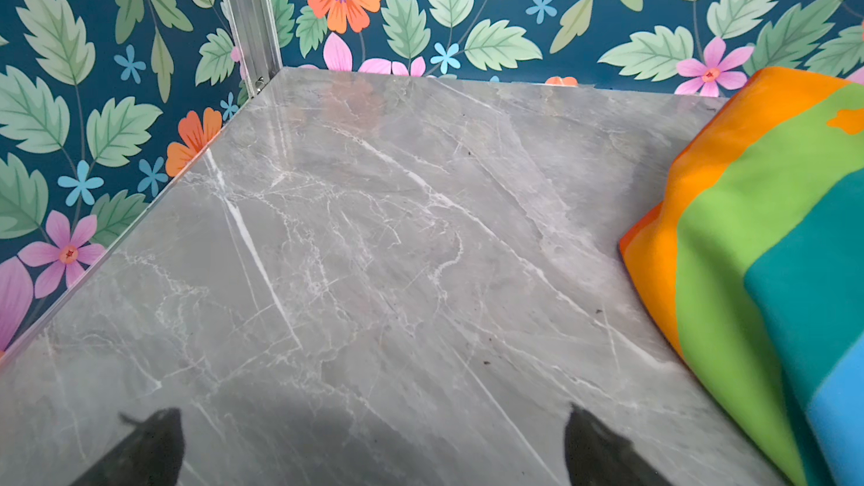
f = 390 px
With respect to the gripper tips, the lateral displacement of the striped cloth at (806, 249) is 17.7 cm to the right.
Depth-wise, along the approach, the striped cloth at (806, 249) lies in front of the fingers by 7.6 cm.
